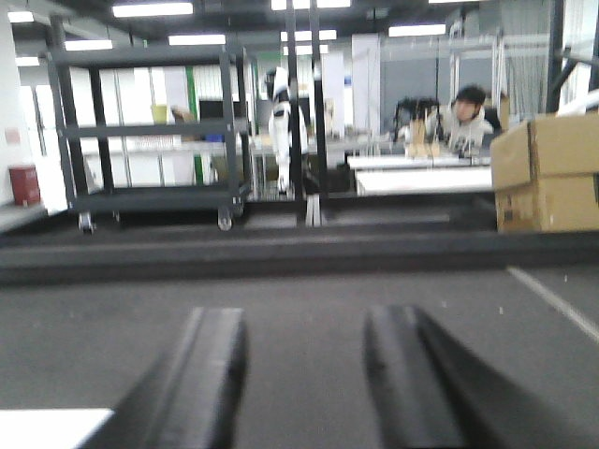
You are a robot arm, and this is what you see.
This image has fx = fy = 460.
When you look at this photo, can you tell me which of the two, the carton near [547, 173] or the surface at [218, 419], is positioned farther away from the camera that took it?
carton near [547, 173]
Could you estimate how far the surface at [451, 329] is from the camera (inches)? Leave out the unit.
30.8
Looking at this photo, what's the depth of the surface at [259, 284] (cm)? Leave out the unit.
103.3
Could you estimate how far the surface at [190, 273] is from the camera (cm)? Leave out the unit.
110.9
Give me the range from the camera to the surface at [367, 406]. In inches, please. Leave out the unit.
23.8
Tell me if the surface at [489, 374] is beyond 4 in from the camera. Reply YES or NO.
NO
